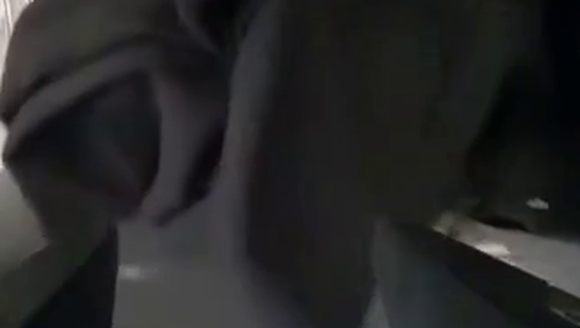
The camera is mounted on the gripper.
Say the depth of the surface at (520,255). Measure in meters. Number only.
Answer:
0.186
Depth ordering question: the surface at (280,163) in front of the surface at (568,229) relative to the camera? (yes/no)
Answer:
Yes
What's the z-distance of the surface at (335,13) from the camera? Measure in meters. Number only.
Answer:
0.149
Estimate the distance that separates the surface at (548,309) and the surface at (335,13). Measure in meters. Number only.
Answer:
0.094
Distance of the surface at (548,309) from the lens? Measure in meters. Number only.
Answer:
0.075
